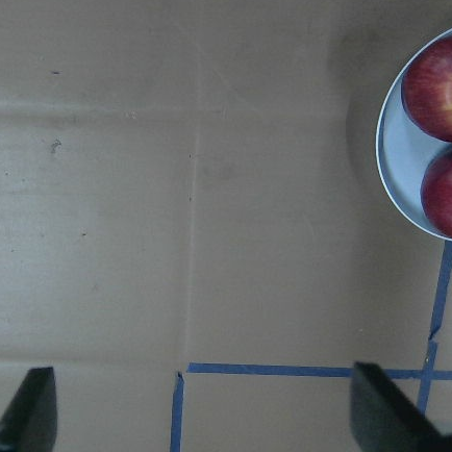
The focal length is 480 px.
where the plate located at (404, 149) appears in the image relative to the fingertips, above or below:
above
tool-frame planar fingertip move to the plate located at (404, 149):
right 19.0 centimetres, up 7.4 centimetres
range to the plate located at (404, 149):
40.9 centimetres
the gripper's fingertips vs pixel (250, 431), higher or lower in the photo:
higher
